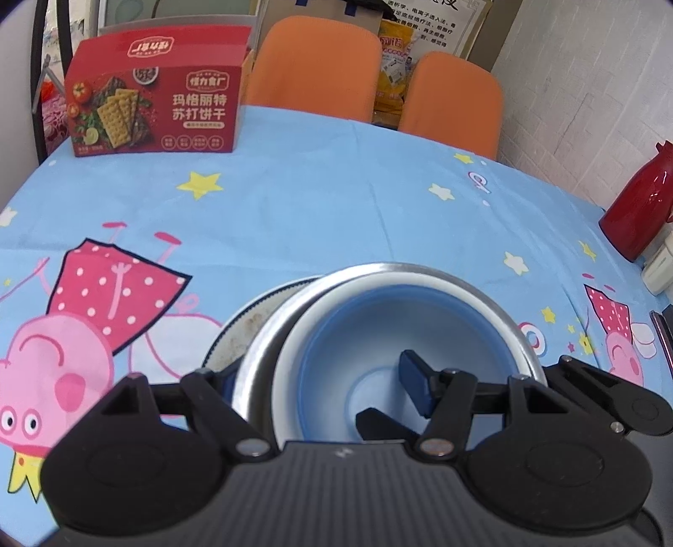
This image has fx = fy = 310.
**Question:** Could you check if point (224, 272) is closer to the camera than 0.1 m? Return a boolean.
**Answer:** False

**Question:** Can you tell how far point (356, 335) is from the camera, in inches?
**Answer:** 5.6 in.

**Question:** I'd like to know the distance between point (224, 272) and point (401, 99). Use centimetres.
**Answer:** 120.9 cm.

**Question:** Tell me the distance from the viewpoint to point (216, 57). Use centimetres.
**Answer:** 24.1 cm.

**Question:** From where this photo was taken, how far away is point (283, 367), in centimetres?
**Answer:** 10.8 cm.

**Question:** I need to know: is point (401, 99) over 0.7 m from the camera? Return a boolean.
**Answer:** True

